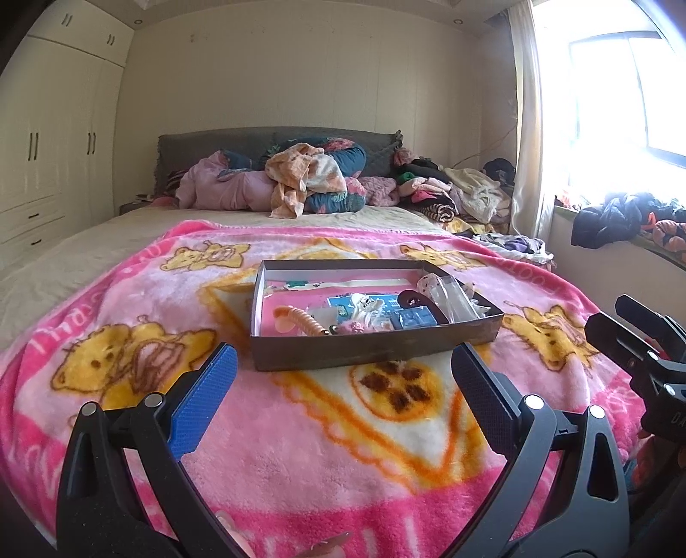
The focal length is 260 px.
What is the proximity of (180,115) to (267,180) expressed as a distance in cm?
163.9

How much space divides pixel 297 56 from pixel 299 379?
8.740 ft

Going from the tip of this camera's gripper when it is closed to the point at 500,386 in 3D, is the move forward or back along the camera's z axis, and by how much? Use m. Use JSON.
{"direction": "back", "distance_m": 0.058}

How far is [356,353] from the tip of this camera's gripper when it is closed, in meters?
0.13

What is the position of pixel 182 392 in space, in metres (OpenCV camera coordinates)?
(-0.052, 0.039, 0.068)

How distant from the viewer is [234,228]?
79.3 cm

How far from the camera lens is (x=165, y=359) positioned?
0.679 ft

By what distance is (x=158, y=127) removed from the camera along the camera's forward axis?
71.39 inches

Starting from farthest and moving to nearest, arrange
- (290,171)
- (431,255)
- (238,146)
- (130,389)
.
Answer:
(238,146)
(290,171)
(431,255)
(130,389)

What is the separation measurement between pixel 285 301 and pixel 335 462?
0.810 ft

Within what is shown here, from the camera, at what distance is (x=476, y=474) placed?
0.14 metres

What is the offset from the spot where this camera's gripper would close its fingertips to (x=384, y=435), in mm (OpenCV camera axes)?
(33, 92, 46)

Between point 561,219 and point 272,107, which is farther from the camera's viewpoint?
point 272,107

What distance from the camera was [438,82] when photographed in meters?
2.05

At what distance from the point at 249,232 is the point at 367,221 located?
571 mm

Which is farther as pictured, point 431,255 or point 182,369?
point 431,255

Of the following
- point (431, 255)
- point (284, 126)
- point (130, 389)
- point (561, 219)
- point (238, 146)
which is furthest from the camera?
point (284, 126)

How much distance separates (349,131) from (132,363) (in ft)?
7.62

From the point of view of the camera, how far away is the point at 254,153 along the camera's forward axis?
6.234 ft

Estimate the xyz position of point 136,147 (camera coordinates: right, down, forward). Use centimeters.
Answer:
(-207.0, -126.8, 183.0)

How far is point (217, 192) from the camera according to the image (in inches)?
51.49

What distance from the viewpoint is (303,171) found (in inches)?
48.37

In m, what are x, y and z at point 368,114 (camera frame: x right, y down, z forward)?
(0.238, -1.462, 2.122)

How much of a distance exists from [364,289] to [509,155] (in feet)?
7.11

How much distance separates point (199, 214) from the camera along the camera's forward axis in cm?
120.9

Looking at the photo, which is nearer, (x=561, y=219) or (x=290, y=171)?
(x=290, y=171)

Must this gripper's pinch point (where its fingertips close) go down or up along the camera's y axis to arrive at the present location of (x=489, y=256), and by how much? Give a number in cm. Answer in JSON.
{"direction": "up", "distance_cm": 7.9}
